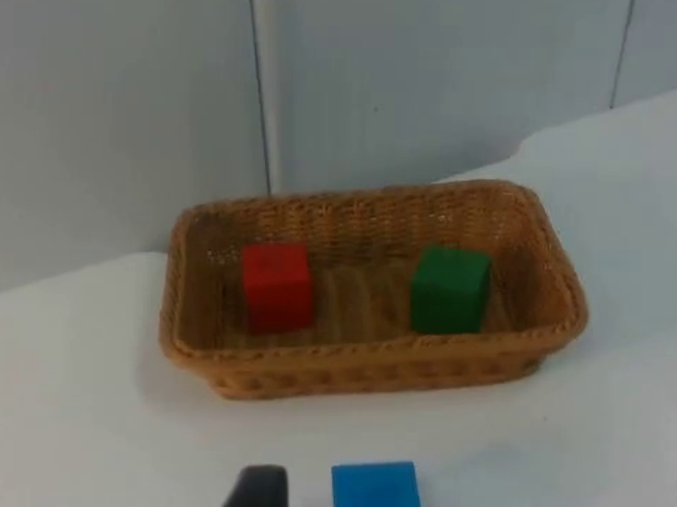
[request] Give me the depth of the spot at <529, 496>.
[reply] About 54.2 centimetres
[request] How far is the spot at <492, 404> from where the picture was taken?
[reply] About 60.5 centimetres
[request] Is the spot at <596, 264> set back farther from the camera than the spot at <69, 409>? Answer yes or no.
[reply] Yes
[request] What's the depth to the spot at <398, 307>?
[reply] About 67.2 centimetres
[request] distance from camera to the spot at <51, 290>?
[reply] About 71.0 centimetres
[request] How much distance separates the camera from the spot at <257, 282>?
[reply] About 61.8 centimetres
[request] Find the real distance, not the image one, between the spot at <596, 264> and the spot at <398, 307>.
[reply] About 18.2 centimetres
